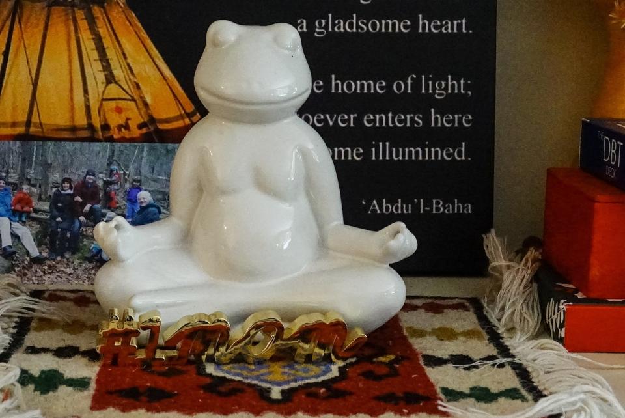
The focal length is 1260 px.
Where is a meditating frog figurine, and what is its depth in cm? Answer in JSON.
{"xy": [253, 205], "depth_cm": 64.2}
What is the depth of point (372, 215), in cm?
78.1
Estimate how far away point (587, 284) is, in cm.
65.2
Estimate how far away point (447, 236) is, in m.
0.781
